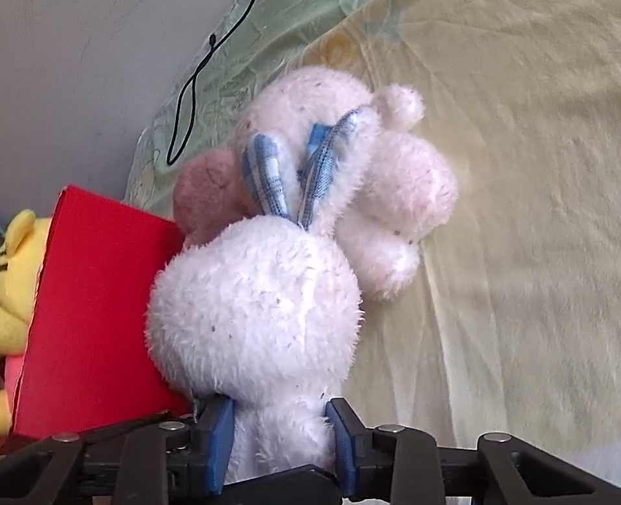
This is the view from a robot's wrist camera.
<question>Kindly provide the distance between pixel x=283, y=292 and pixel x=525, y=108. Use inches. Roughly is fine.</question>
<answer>~5 inches</answer>
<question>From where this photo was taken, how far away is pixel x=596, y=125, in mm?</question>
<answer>~148 millimeters</answer>
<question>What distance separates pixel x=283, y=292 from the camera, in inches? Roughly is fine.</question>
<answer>~5 inches</answer>
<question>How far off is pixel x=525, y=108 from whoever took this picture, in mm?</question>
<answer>~178 millimeters</answer>
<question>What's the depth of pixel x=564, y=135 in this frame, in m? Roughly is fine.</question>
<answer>~0.16 meters</answer>
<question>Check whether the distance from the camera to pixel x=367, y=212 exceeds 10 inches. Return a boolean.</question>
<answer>false</answer>
